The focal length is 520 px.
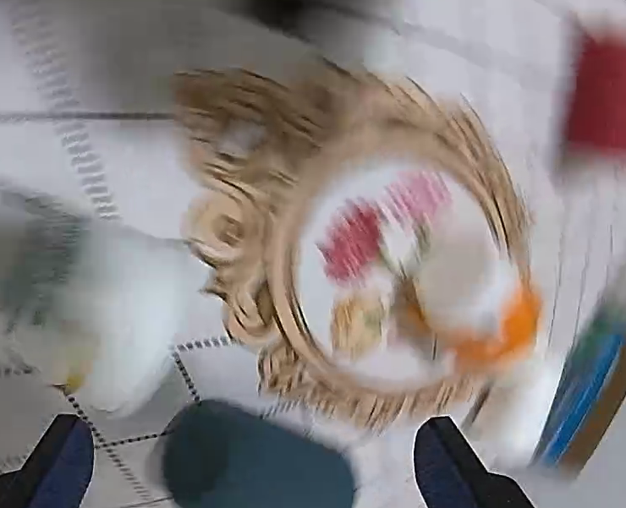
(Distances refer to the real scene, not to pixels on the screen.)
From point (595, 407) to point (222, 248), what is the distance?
117.3cm

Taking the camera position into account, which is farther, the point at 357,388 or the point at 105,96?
the point at 357,388

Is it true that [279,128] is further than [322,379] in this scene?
No

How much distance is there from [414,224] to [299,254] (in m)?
0.072

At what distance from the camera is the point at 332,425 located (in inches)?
12.44

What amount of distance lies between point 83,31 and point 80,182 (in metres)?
0.057

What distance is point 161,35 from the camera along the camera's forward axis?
171 millimetres

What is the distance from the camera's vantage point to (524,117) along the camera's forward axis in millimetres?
301

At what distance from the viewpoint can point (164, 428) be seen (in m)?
0.252

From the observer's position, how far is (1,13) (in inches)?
5.62

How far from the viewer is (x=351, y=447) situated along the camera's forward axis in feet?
1.117

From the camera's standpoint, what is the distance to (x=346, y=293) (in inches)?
10.72

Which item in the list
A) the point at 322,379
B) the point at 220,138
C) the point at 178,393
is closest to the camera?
the point at 220,138

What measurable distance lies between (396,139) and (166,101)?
0.117 m

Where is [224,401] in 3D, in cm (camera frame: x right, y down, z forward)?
(-4.4, 7.5, 25.7)

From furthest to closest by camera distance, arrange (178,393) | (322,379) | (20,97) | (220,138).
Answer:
(322,379) > (178,393) > (220,138) > (20,97)

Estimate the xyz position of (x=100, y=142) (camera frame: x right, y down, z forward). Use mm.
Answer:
(-77, -42, 177)

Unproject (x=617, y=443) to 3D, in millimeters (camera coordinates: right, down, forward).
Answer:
(824, 478, 1147)

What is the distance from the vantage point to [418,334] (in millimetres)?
324

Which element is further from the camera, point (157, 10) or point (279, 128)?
point (279, 128)

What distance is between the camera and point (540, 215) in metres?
0.352

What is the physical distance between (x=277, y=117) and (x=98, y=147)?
0.246 ft
